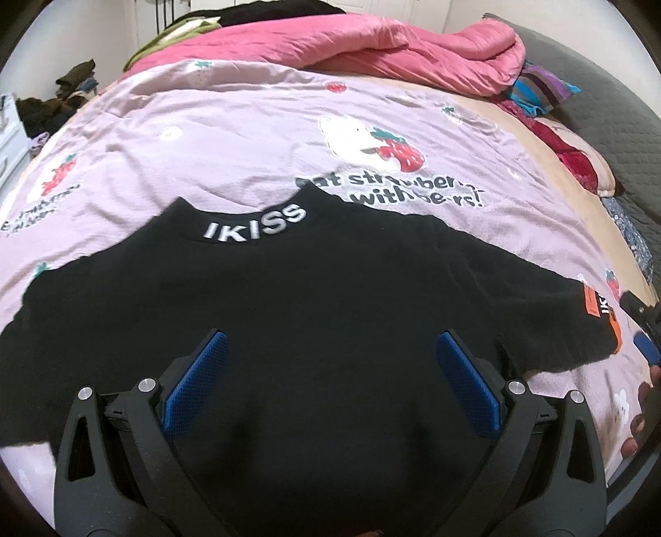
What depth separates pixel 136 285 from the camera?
0.16 meters

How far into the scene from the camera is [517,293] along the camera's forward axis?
0.671 feet

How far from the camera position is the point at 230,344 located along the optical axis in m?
0.15

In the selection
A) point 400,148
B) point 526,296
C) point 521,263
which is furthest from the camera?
point 400,148

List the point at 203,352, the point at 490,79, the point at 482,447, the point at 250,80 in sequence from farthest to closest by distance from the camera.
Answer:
the point at 490,79 > the point at 250,80 > the point at 482,447 > the point at 203,352

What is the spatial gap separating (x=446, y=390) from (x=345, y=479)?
0.09m

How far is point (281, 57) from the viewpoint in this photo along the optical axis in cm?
45.2

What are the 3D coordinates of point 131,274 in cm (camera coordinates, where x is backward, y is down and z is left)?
(-16.5, 1.0, 16.6)

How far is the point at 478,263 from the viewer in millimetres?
222

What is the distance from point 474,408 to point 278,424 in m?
0.11

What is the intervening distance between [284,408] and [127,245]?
19.6 cm

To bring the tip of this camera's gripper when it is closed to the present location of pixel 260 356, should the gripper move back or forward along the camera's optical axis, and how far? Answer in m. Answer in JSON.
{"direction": "forward", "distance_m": 0.021}

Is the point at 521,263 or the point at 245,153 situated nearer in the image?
the point at 521,263

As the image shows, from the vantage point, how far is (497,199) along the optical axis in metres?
0.30

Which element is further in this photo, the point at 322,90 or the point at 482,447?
the point at 322,90

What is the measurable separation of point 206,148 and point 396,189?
245mm

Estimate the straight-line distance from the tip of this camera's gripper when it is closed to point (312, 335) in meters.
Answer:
0.04

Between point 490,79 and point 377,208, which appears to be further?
point 490,79

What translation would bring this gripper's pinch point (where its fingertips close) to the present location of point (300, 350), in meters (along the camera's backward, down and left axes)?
(-0.028, 0.022, 0.019)

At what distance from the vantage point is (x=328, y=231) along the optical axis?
0.720 feet

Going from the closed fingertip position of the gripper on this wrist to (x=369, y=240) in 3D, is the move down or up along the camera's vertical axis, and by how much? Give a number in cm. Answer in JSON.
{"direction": "up", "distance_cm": 5.4}

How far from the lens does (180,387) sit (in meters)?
0.07

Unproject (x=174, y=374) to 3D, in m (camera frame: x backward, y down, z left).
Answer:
(-0.073, 0.040, 0.056)

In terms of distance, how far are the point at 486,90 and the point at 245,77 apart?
3.122ft

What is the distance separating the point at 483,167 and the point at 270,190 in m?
0.34

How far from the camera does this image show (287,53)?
45.2 cm

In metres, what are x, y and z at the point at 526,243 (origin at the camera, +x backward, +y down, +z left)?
(-0.261, -0.025, -0.258)
